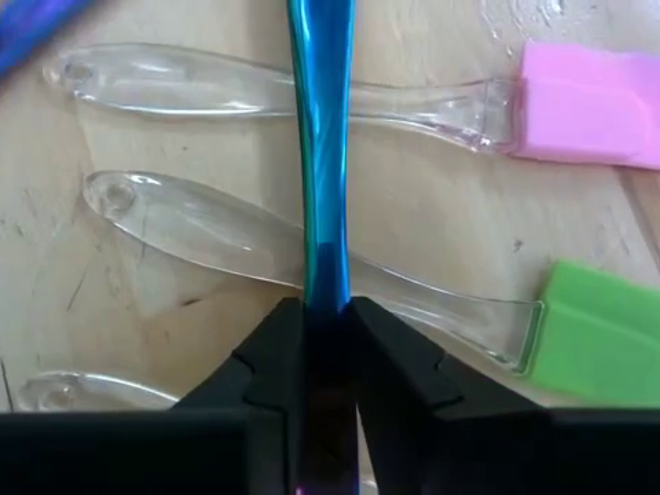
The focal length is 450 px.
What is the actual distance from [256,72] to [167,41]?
0.02 meters

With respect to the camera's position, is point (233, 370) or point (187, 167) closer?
point (233, 370)

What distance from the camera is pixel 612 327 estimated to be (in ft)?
0.37

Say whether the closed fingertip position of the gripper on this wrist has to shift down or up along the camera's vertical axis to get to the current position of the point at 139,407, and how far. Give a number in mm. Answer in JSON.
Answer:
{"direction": "down", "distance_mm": 19}

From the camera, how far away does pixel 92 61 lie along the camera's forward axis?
10.7 cm

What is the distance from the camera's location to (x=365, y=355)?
0.09 meters

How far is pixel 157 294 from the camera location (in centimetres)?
10.3

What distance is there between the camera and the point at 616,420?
0.123 ft

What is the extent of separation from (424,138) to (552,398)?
0.234ft

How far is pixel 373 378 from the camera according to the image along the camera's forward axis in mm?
85

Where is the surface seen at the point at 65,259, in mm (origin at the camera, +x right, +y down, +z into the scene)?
(-62, 3, 100)

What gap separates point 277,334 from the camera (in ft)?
0.27

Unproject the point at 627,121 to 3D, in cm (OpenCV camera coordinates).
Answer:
(7.7, -3.3, 12.1)

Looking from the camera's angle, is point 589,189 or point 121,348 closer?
point 121,348

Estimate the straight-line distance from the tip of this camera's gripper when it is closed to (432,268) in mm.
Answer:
27

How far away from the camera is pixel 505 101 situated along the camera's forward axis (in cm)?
12.0

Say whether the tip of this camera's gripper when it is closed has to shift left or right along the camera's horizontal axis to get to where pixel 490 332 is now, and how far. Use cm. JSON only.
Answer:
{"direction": "right", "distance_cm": 3.7}

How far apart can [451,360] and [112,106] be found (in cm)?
9.6

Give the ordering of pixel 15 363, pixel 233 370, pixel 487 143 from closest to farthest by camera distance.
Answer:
1. pixel 233 370
2. pixel 15 363
3. pixel 487 143

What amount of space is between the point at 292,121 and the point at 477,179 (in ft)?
0.16

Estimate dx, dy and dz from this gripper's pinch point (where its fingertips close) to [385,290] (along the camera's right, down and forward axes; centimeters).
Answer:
(1.2, -0.8, 0.1)

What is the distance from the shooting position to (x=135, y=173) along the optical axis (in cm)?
10.5

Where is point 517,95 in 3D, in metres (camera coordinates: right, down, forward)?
(0.048, -0.039, 0.119)

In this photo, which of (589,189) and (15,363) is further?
(589,189)

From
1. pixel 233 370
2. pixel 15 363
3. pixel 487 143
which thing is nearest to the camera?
pixel 233 370

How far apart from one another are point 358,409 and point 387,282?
0.03 m
